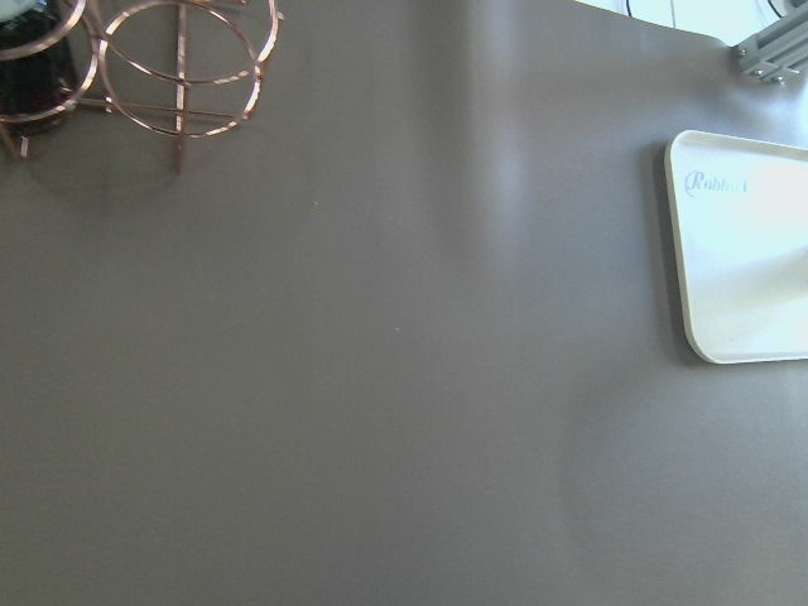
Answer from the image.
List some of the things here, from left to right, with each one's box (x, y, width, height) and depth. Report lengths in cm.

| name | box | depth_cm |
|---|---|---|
| black jar | [0, 0, 77, 135] | 31.1 |
| white plastic tray | [667, 131, 141, 233] | 58.1 |

